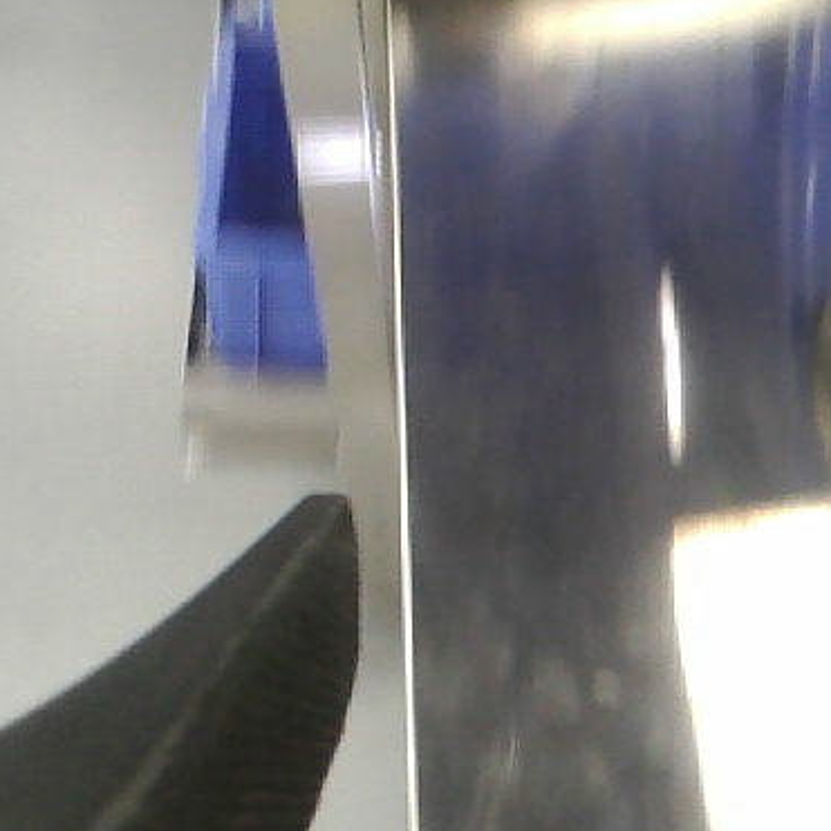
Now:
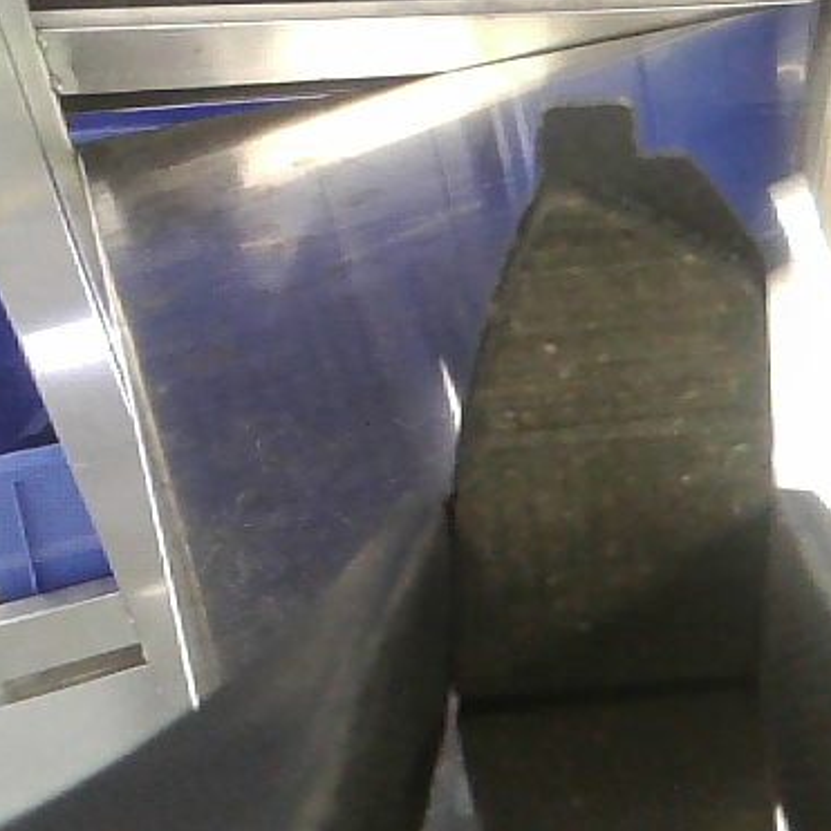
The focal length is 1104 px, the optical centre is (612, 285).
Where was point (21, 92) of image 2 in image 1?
out of view
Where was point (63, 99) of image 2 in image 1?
out of view
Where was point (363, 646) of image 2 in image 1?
on the gripper
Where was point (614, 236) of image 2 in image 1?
moved
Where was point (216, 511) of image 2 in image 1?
[456, 384]
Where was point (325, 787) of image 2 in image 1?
on the gripper
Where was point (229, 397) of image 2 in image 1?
[488, 269]
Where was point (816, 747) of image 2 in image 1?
on the gripper
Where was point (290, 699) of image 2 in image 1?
on the gripper
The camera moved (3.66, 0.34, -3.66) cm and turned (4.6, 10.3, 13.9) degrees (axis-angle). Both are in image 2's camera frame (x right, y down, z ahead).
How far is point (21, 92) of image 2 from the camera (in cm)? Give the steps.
In image 1: out of view, so can't triangulate
Estimated depth ≈ 61.2 cm
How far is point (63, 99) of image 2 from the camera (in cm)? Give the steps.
In image 1: out of view, so can't triangulate
Estimated depth ≈ 64.0 cm
